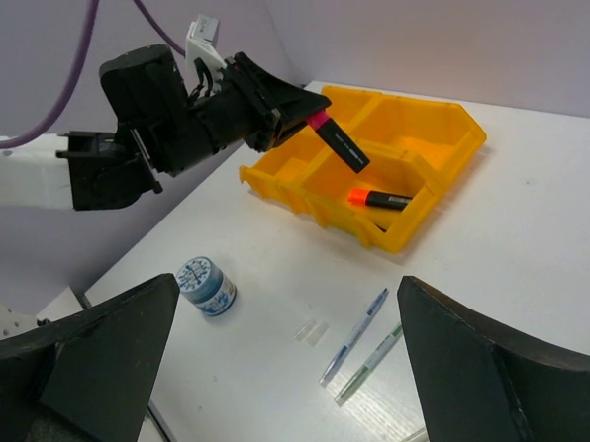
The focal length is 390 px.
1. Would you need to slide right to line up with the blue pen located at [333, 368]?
Yes
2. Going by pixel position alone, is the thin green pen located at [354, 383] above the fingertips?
No.
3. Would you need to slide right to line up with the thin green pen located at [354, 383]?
Yes
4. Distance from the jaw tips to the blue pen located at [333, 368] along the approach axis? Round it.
About 10 cm.
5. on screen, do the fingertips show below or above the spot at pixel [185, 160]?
Below.
